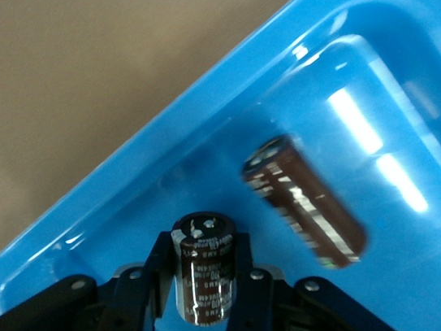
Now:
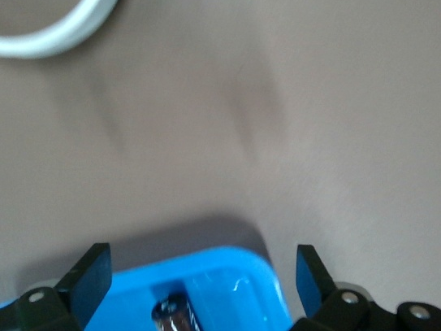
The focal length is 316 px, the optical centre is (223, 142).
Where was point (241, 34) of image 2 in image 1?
out of view
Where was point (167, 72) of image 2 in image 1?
out of view
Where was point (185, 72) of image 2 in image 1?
out of view
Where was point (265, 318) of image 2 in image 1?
[429, 129]
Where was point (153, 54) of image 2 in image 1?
out of view
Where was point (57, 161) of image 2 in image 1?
out of view
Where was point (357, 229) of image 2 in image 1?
out of view
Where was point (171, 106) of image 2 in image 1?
out of view
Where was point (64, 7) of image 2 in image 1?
out of view
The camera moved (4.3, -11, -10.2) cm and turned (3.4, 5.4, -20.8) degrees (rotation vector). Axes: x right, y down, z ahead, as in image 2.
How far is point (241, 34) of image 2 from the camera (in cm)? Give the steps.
In image 1: out of view, so can't triangulate
Depth ≈ 21.6 cm
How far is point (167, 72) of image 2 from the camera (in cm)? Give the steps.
In image 1: out of view, so can't triangulate
Depth ≈ 22.5 cm
